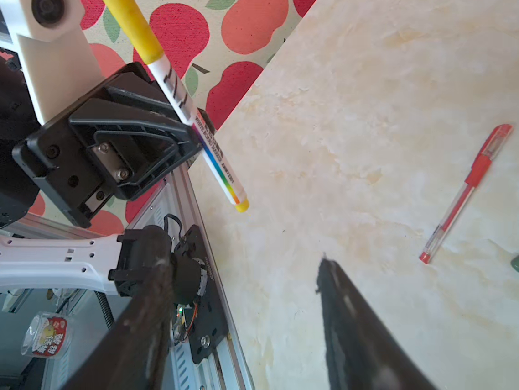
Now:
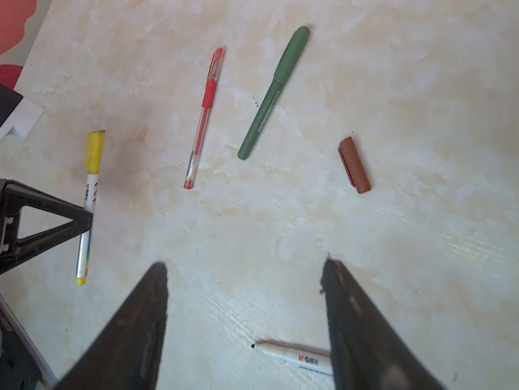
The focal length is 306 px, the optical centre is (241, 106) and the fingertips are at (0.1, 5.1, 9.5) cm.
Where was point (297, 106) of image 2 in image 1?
out of view
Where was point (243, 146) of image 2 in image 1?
out of view
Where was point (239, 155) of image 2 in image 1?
[513, 263]
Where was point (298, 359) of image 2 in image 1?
out of view
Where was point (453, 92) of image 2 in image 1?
out of view
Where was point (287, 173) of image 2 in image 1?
out of view
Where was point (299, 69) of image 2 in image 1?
out of view
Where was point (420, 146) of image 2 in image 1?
out of view
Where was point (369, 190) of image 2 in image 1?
out of view
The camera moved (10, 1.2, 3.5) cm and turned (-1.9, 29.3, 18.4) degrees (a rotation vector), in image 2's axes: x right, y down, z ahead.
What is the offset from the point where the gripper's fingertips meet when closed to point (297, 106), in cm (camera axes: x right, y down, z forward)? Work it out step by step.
Match in image 1: out of view, so can't triangulate
Depth ≈ 29.9 cm
Right of the camera = (x − centre x) × depth ÷ focal length = (297 − 241) × 29.9 ÷ 306 = 5.5 cm
Down from the camera = (y − centre y) × depth ÷ focal length = (106 − 106) × 29.9 ÷ 306 = 0.0 cm
Offset = (right, down, depth) − fingertips = (5.5, 0.0, 29.9) − (0.1, 5.1, 9.5) = (5.4, -5.1, 20.4) cm
Would closing now pinch that exact spot? no
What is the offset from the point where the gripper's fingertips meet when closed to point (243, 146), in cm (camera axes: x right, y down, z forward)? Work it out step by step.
Match in image 1: out of view, so can't triangulate
Depth ≈ 30.5 cm
Right of the camera ≈ 0.2 cm
Down from the camera ≈ 3.7 cm
Offset = (right, down, depth) − fingertips = (0.2, 3.7, 30.5) − (0.1, 5.1, 9.5) = (0.1, -1.4, 21.0) cm
Would closing now pinch that exact spot? no
